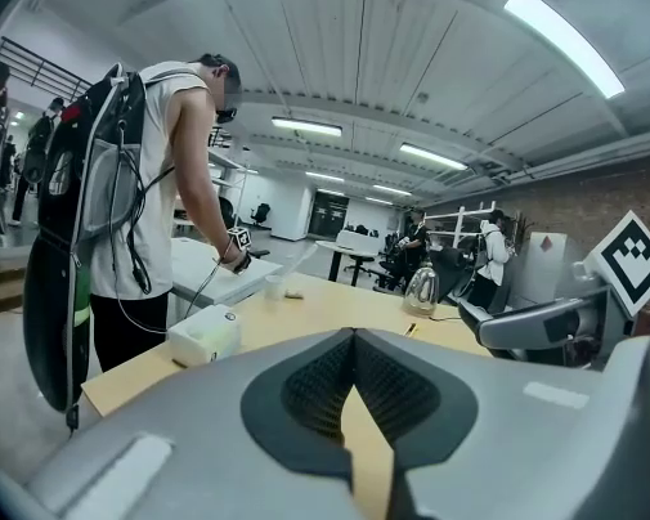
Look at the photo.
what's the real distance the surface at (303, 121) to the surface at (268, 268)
2.55 m
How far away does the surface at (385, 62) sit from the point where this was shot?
1.35 m
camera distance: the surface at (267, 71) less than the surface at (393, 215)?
yes
